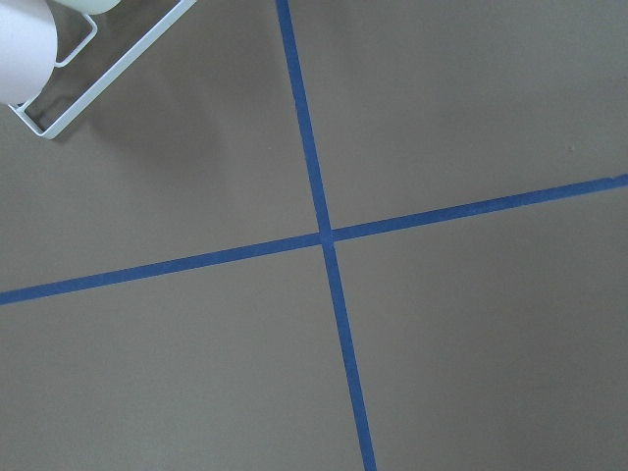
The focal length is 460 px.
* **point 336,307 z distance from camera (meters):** 0.370
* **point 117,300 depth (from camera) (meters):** 0.371
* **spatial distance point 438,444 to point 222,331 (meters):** 0.199
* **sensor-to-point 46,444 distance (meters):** 0.375
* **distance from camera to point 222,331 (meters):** 0.371
